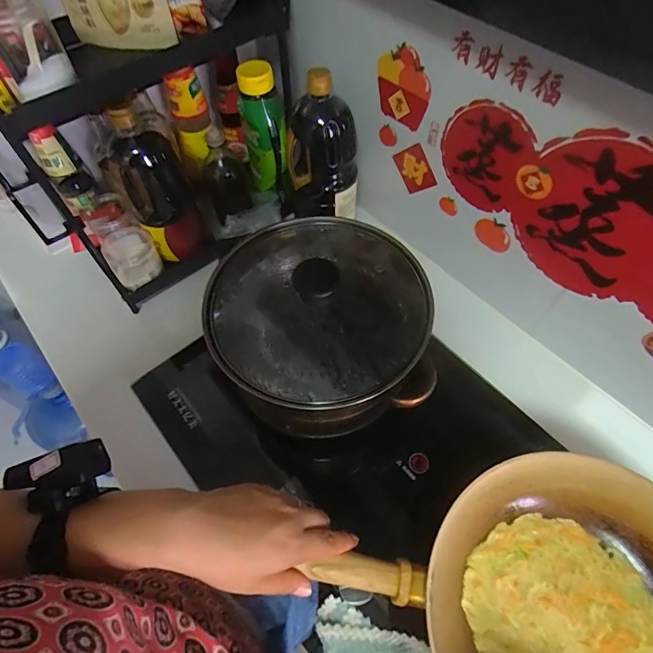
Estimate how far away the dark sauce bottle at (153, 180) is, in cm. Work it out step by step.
Endpoints: (107, 108), (194, 253)
True span ≈ 25.4 cm
Apparent span = √((194 − 107)² + (253 − 108)²) = 169 px
Focal length ≈ 420 px
Distance from the camera = focal length × true span ÷ apparent span = 420 × 25.4 ÷ 169 = 63.1 cm
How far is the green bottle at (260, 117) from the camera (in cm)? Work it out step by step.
Endpoints: (251, 59), (278, 189)
True span ≈ 21.6 cm
Apparent span = √((278 − 251)² + (189 − 59)²) = 133 px
Distance from the camera = focal length × true span ÷ apparent span = 420 × 21.6 ÷ 133 = 68.2 cm
